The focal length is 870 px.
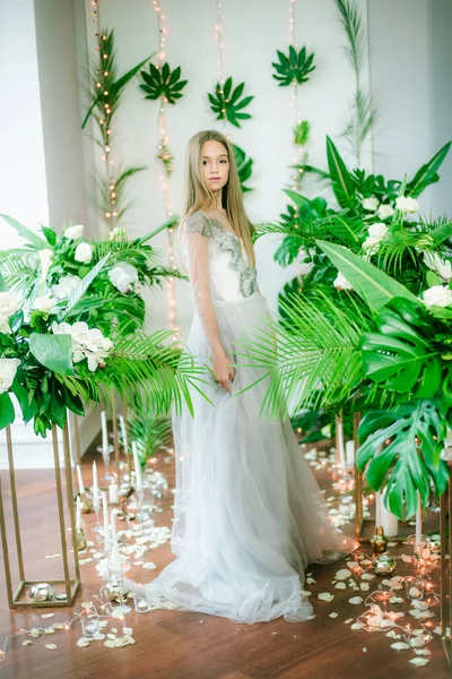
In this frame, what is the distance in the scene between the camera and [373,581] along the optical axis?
325 cm

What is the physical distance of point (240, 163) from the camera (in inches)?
208

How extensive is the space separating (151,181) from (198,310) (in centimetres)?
242

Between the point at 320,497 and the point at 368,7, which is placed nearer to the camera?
the point at 320,497

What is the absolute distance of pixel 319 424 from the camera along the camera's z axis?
208 inches

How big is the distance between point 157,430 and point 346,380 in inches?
102

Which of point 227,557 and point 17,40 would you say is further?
point 17,40

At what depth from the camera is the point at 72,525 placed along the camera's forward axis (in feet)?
10.2

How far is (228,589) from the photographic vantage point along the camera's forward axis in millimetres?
3119

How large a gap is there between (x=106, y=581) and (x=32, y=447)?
65.6 inches

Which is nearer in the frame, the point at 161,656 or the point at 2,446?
the point at 161,656

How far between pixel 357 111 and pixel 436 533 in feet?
8.57

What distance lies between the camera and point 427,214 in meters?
5.07

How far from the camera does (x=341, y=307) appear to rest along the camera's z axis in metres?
2.91

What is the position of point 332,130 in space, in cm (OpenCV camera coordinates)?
(64, -125, 523)

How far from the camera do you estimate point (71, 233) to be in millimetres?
3670

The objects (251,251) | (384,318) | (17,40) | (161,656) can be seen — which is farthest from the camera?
(17,40)

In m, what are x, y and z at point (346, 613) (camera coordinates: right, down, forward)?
(0.42, 0.95, 3.01)

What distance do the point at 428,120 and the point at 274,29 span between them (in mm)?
1064

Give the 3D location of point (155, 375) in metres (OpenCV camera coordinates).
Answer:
(-0.22, 0.11, 2.66)

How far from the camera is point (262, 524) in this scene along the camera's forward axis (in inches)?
126

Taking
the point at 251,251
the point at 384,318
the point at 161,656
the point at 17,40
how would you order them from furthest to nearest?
1. the point at 17,40
2. the point at 251,251
3. the point at 161,656
4. the point at 384,318

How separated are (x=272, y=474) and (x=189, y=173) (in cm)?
119
